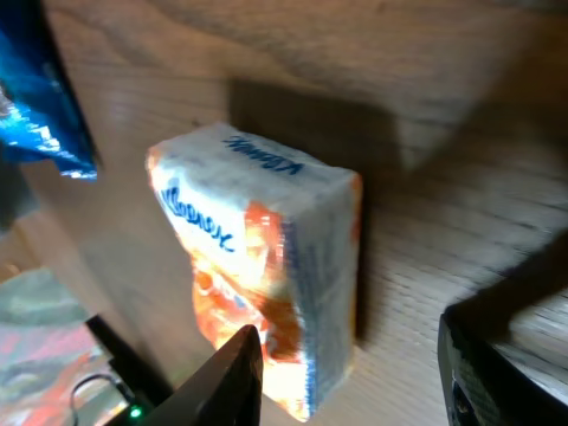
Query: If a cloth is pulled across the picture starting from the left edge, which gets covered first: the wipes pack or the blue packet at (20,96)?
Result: the blue packet
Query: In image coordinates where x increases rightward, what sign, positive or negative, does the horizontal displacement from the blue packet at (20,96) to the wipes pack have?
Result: positive
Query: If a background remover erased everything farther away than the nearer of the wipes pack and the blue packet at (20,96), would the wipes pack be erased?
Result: no
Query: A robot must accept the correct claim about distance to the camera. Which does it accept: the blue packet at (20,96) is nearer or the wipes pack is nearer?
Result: the wipes pack is nearer
